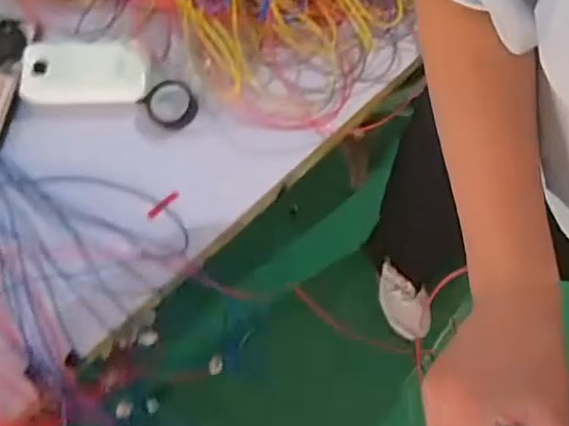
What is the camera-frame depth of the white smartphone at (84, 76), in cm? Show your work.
Edge pixels: (21, 72), (148, 72)
Actual size across the line of sight ≈ 15.0 cm
Apparent size = 148 − 21 = 127 px
Focal length ≈ 570 px
Distance from the camera = focal length × actual size / apparent size = 570 × 15.0 / 127 = 67.3 cm
